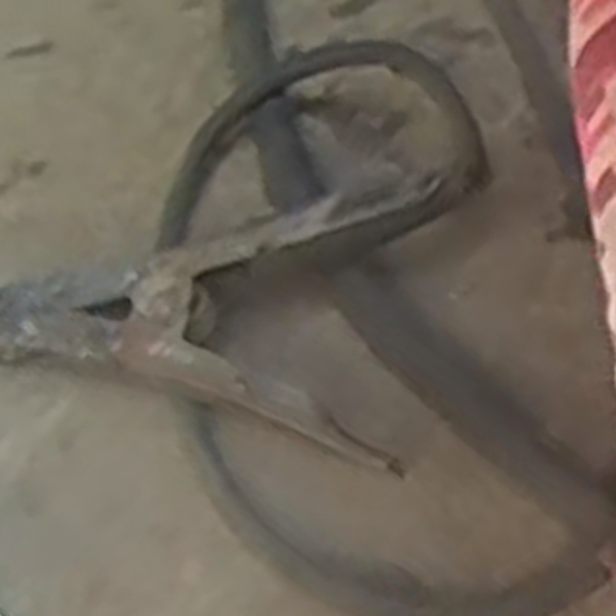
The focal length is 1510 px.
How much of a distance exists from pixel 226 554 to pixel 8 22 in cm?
29.0

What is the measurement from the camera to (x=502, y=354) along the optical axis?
55.1 centimetres

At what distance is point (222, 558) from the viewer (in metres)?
0.515

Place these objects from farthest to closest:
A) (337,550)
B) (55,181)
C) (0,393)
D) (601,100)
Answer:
(55,181), (0,393), (337,550), (601,100)

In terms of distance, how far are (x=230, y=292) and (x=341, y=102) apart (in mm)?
118

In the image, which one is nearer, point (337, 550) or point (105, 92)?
point (337, 550)

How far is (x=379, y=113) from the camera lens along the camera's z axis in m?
0.628

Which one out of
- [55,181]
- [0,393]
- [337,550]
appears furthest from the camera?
[55,181]

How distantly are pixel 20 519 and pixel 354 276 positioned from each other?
0.149 m

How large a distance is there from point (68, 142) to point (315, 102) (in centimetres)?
10.3

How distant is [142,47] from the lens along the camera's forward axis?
0.664 meters

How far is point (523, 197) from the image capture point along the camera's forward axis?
1.925 feet

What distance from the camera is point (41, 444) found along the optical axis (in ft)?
1.820

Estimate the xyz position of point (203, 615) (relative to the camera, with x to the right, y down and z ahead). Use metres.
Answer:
(-0.035, 0.103, 0.503)

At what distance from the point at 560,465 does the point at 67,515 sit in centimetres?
17.5

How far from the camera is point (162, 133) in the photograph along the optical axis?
2.048 ft

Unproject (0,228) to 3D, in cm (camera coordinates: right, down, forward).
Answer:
(-12.3, -3.2, 61.9)

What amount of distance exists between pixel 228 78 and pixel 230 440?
0.561 ft

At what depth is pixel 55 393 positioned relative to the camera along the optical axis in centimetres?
56.1

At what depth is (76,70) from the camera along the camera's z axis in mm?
656

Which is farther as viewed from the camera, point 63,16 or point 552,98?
point 63,16

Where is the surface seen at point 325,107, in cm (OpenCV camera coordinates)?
(0.7, -8.2, 62.7)

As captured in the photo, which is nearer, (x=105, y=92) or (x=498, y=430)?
(x=498, y=430)
